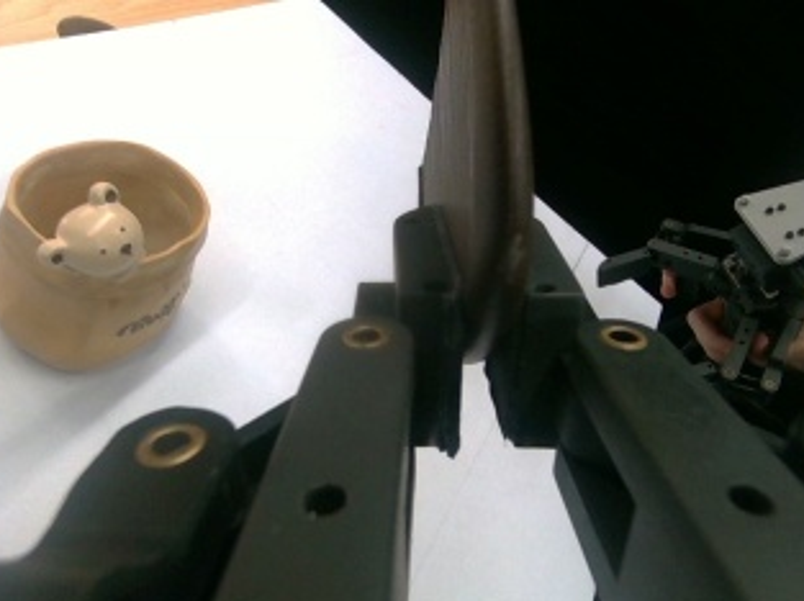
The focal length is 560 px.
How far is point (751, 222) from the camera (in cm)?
32.4
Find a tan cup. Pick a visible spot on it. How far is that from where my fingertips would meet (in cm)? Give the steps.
Where the fingertips would meet: at (451, 284), depth ≈ 10.8 cm
Tan cup: at (80, 319), depth ≈ 23.0 cm
Forward = object depth - fingertip depth = 23.0 - 10.8 = 12.2 cm
Right of the fingertips ≈ -14.8 cm
Down from the fingertips ≈ 0.9 cm
Distance = √(forward² + right² + down²) = √(12.2² + (-14.8)² + 0.9²) = 19.2 cm
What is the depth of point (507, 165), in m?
0.076
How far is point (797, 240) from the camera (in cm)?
31.1
